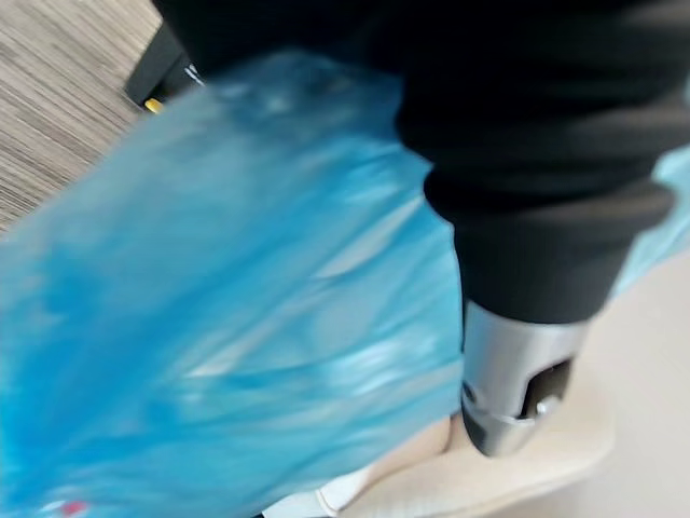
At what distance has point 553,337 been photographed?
66 millimetres

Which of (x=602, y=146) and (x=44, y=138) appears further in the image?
(x=44, y=138)

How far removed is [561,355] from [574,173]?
1.76 inches

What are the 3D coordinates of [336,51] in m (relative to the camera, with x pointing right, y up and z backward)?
(-0.004, 0.041, -0.063)

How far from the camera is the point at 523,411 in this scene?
0.089 meters

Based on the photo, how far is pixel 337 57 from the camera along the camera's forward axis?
0.212ft

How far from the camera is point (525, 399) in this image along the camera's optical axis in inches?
3.33

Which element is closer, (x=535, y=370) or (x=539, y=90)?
(x=539, y=90)

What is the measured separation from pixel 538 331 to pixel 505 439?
0.055m

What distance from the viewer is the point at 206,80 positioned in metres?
0.070

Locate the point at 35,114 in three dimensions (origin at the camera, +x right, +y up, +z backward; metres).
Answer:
(-0.764, 0.365, -0.765)

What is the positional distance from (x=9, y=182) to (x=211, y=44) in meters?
0.895

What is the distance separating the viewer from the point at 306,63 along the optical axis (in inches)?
3.86

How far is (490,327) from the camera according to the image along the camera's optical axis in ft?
0.233

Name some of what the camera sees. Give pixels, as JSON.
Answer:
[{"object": "bag", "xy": [217, 325]}]

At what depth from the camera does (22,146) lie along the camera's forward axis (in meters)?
0.707

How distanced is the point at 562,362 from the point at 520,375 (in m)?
0.011

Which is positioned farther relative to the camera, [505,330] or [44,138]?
[44,138]
